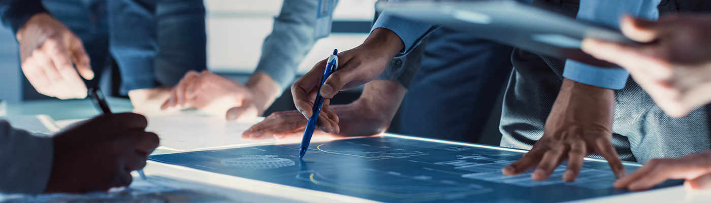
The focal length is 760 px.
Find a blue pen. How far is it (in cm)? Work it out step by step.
Pixel: (317, 103)
Edges: (300, 158), (335, 49)
Size in the image = √((335 - 300)² + (158 - 49)²) = 114 px
Physical size ≈ 14.0 cm
Distance from the camera = focal length · physical size / size in the image = 760 · 14.0 / 114 = 93.3 cm
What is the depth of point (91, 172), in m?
0.70
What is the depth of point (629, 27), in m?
0.68
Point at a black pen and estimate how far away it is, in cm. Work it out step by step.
Pixel: (105, 110)
Edges: (92, 88), (145, 179)
Size in the image = √((145 - 92)² + (179 - 88)²) = 105 px
Physical size ≈ 11.6 cm
Distance from the camera = focal length · physical size / size in the image = 760 · 11.6 / 105 = 84.0 cm
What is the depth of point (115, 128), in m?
0.74
